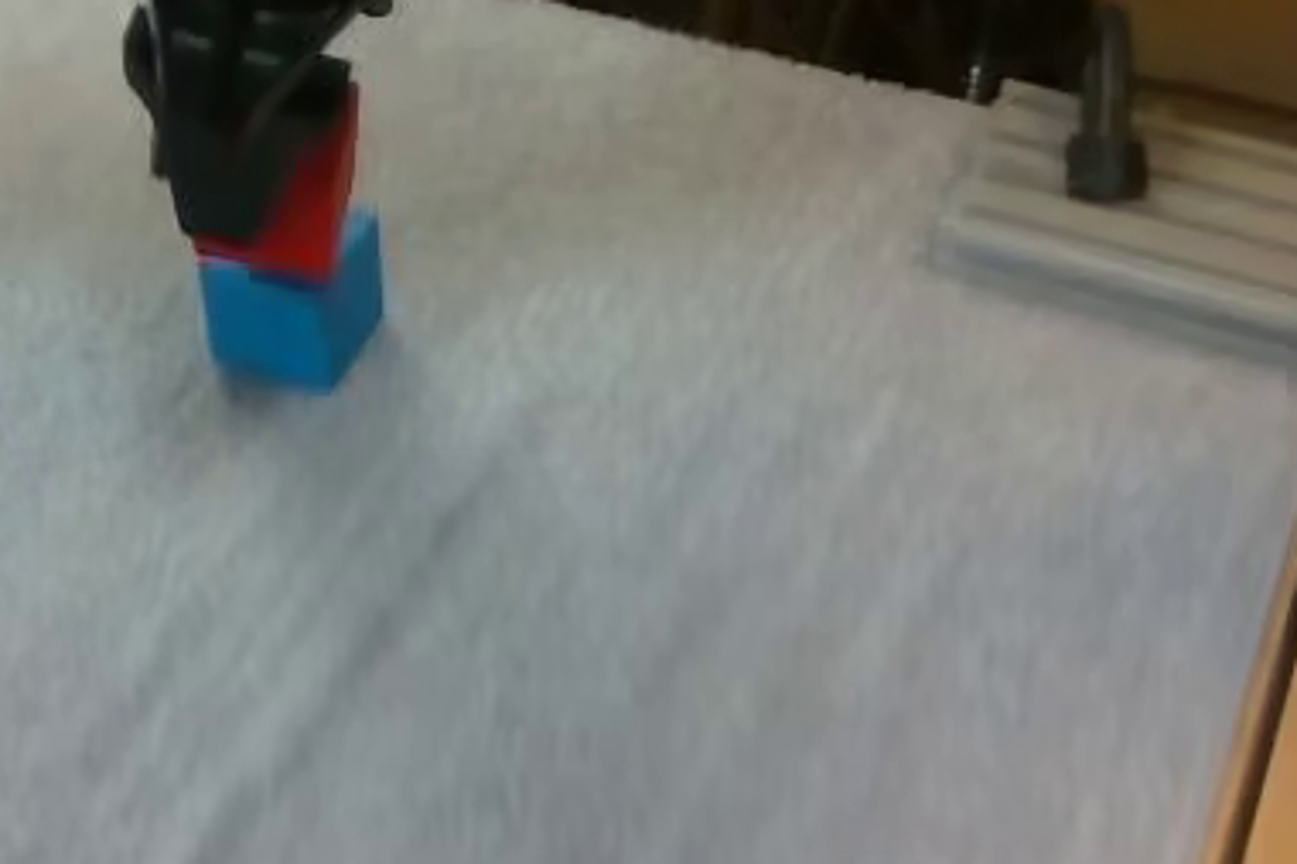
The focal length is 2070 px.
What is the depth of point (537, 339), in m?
0.601
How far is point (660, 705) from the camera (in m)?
0.515
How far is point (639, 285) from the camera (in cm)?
61.1
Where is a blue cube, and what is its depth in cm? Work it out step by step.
Position in the image: (288, 332)
Edge pixels: (203, 300), (380, 300)
Apparent size = 380 - 203 = 177 px
Real size ≈ 5.1 cm
Depth = focal length · real size / apparent size = 2070 · 5.1 / 177 = 59.6 cm
